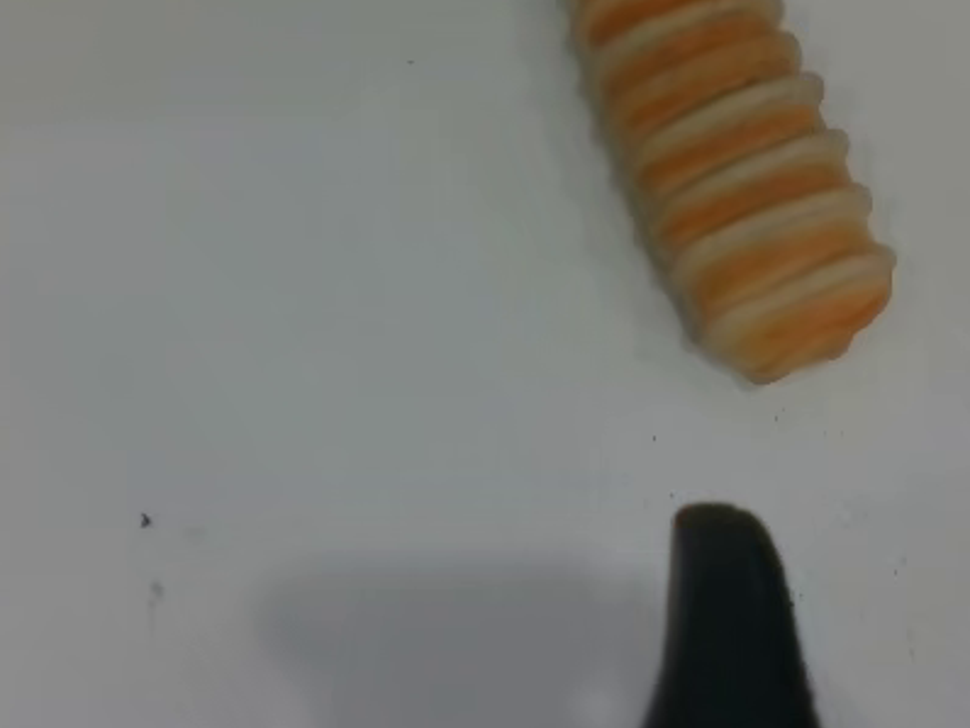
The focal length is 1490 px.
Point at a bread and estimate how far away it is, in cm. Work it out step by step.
Location: (751, 208)
Endpoints: (624, 180), (820, 99)
Span in the image = sqrt((820 - 624)^2 + (180 - 99)^2) = 212 px
True span ≈ 6.2 cm
Distance = focal length * true span / span in the image = 1490 * 6.2 / 212 = 43.6 cm
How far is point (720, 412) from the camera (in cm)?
45.3
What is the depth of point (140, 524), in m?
0.446
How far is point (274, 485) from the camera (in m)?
0.449
